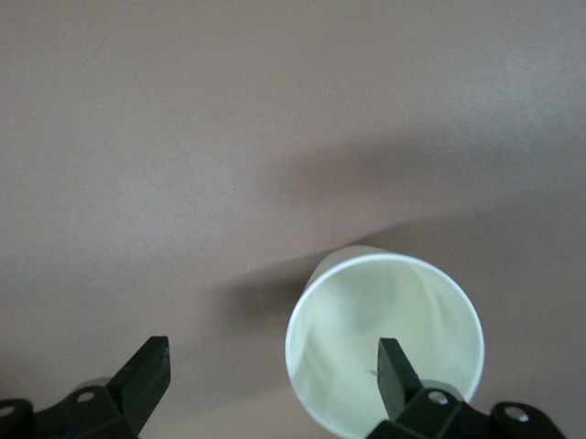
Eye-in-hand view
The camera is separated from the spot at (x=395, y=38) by 203 millimetres.
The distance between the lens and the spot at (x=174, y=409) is 230 millimetres.
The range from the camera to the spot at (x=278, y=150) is 211 millimetres.
